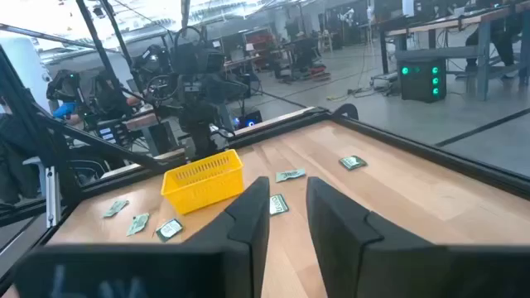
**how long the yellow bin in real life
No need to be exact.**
About 15cm.

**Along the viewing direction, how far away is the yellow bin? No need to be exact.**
About 48cm.

